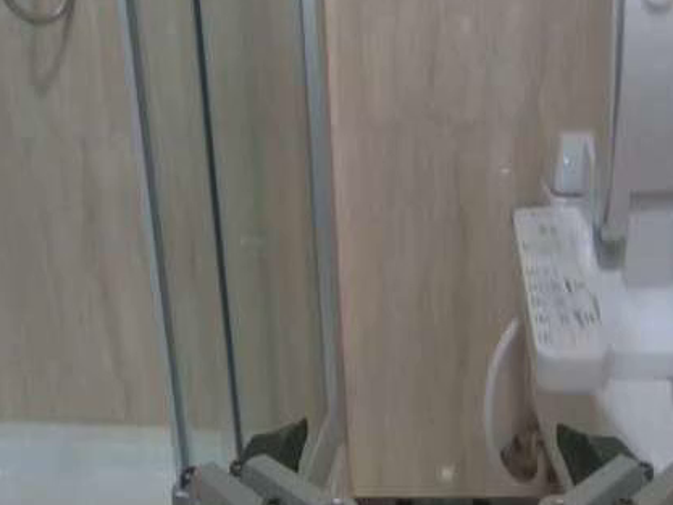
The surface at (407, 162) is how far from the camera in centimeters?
92.7
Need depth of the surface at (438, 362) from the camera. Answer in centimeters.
95.1
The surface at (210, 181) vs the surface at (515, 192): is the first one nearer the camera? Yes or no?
yes
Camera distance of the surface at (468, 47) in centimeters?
87.7
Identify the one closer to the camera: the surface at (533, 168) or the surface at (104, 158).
surface at (533, 168)
